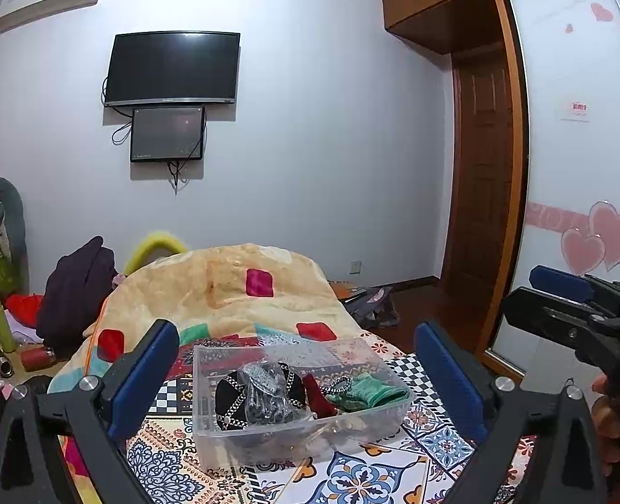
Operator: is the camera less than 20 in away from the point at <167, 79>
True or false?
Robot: False
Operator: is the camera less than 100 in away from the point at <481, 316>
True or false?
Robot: True
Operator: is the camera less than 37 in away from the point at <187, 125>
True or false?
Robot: False
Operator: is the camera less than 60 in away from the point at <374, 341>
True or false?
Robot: True
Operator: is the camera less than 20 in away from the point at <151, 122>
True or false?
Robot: False
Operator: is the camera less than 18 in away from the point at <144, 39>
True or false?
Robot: False
